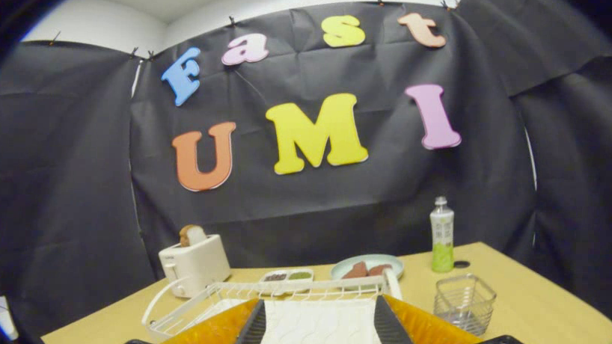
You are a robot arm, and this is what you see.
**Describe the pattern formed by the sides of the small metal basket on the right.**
A wire grid

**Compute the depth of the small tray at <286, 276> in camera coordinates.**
66 centimetres

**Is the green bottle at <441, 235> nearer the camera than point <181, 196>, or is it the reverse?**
the green bottle at <441, 235>

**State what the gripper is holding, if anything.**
The gripper does not appear to be holding anything.

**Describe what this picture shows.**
A gripper with orange and black fingers faces a table with a white toaster, a wire rack, a plate, a bottle and a metal basket, in front of a black backdrop with colourful letters spelling "Fast UMI".

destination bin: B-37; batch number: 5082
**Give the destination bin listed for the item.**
The destination bin is B-37.

